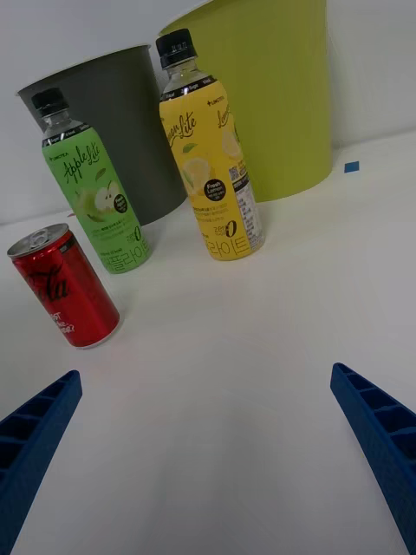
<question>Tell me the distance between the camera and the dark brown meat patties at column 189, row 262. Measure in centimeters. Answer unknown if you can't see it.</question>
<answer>unknown</answer>
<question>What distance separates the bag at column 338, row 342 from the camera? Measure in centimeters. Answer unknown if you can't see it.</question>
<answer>unknown</answer>
